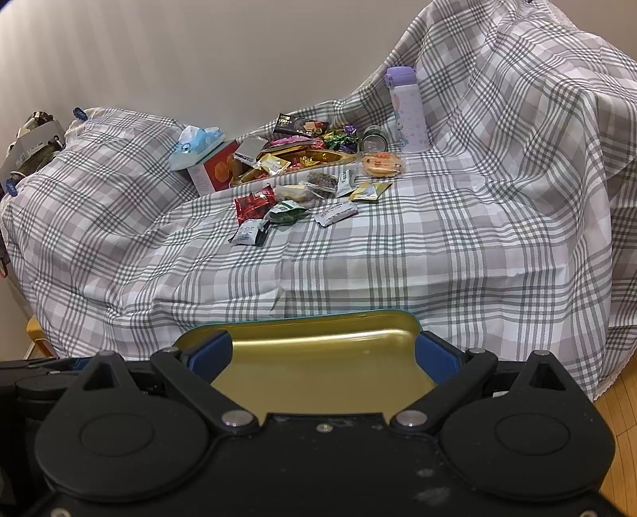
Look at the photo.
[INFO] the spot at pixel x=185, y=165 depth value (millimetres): 616
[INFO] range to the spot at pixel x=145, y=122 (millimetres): 628
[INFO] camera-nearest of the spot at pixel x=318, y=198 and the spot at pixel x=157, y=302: spot at pixel x=157, y=302
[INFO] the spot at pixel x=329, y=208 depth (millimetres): 480
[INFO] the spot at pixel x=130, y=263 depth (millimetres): 497
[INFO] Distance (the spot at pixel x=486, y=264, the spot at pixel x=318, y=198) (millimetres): 306
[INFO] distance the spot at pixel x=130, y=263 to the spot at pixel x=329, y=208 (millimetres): 403
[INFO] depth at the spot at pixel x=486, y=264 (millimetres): 312
